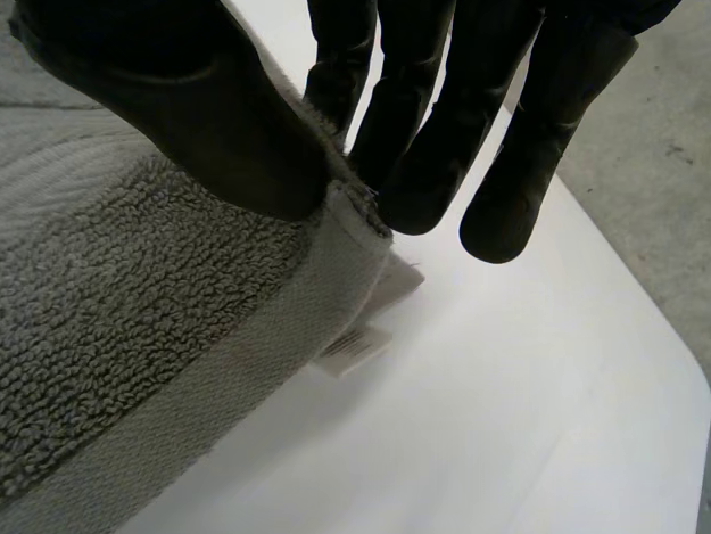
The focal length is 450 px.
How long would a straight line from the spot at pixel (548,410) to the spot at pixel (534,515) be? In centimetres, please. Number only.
7

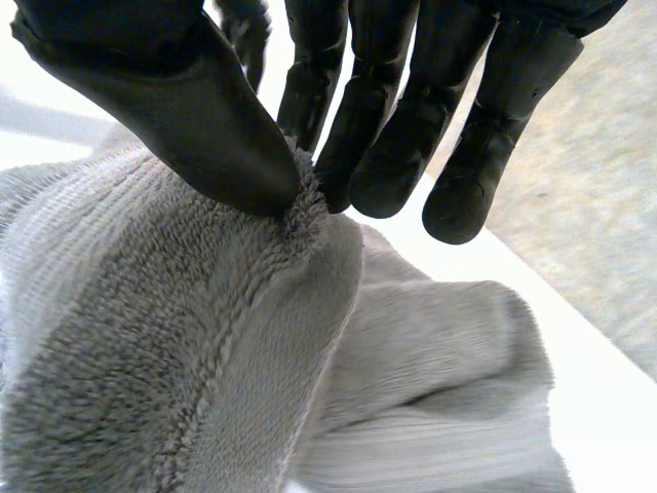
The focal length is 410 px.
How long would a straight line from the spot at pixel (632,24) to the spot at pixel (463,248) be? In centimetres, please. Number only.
38

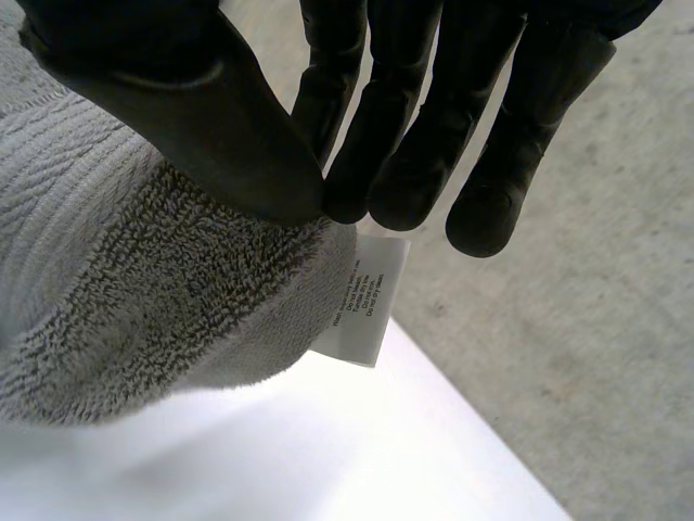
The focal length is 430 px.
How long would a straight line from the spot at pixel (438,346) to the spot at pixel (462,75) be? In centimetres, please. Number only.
66

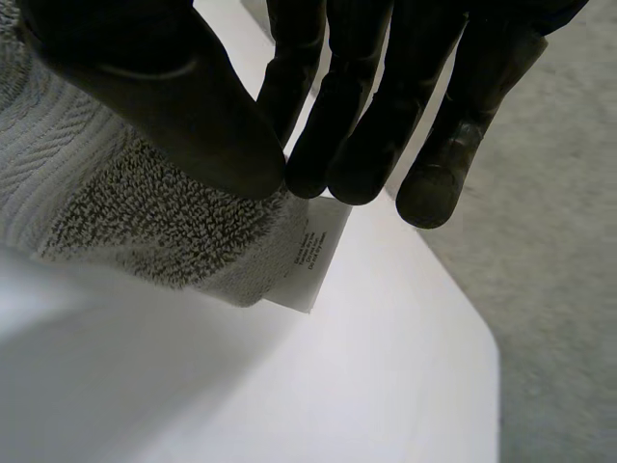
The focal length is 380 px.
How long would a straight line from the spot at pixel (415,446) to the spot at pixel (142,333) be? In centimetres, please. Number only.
25

